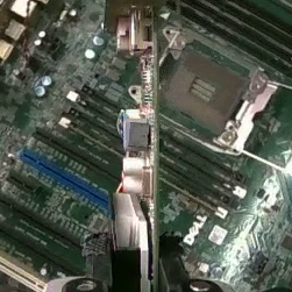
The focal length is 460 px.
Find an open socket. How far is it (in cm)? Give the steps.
Position in the image: (213, 84)
Edges: (216, 150), (255, 67)
Apparent size = √((255 − 216)² + (150 − 67)²) = 92 px
True size ≈ 7.4 cm
Distance from the camera = focal length × true size / apparent size = 460 × 7.4 / 92 = 37.0 cm
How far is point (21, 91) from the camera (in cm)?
37.1
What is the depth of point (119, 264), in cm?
13.6
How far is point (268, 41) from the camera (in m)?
0.366
